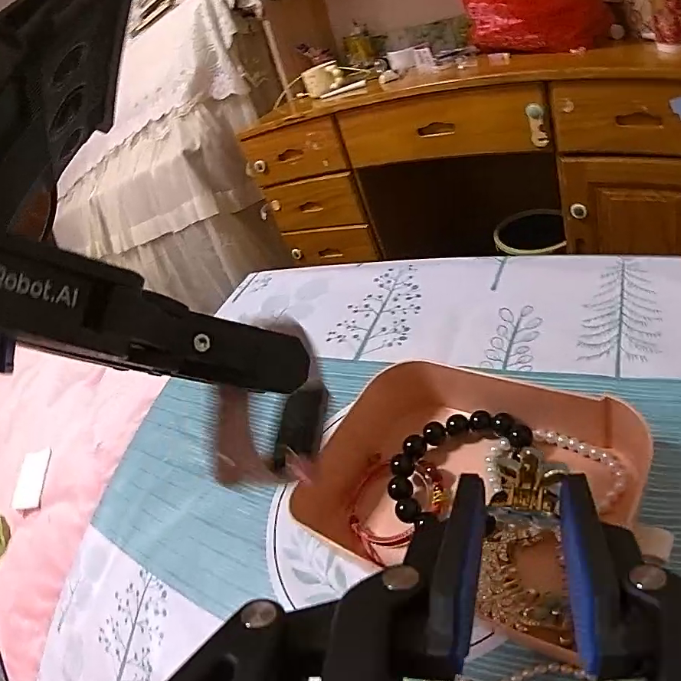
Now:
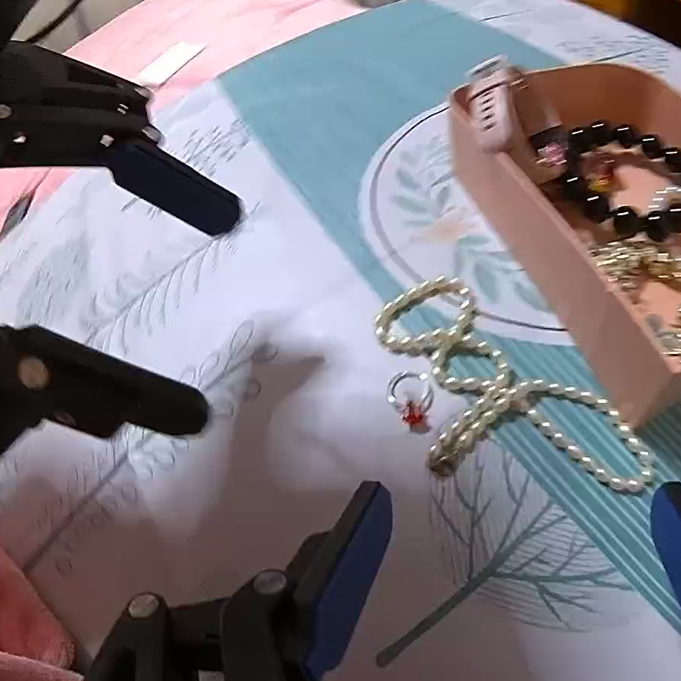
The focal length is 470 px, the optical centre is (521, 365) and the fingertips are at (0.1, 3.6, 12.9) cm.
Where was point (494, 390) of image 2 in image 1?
out of view
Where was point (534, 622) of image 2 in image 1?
out of view
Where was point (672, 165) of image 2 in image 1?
[484, 426]
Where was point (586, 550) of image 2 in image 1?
out of view
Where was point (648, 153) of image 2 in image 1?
[458, 433]
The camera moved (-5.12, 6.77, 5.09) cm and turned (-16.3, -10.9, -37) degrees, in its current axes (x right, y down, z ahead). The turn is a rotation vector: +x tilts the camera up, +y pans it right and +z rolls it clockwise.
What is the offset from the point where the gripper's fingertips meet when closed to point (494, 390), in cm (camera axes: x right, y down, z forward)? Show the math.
Match in image 1: out of view, so can't triangulate
Estimated depth ≈ 17.4 cm
Right of the camera = (x − centre x) × depth ÷ focal length = (494 − 521) × 17.4 ÷ 470 = -1.0 cm
Down from the camera = (y − centre y) × depth ÷ focal length = (390 − 365) × 17.4 ÷ 470 = 0.9 cm
From the fingertips = (right, down, depth) − fingertips = (-1.0, 0.9, 17.4) − (0.1, 3.6, 12.9) = (-1.1, -2.7, 4.5) cm
Between the fingers? no
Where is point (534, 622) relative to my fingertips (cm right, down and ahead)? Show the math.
Match in image 1: out of view, so can't triangulate
Estimated depth ≈ 14.1 cm
Right of the camera ≈ 0.4 cm
Down from the camera ≈ 8.6 cm
From the fingertips = (right, down, depth) − fingertips = (0.4, 8.6, 14.1) − (0.1, 3.6, 12.9) = (0.3, 5.0, 1.2) cm
Between the fingers? no
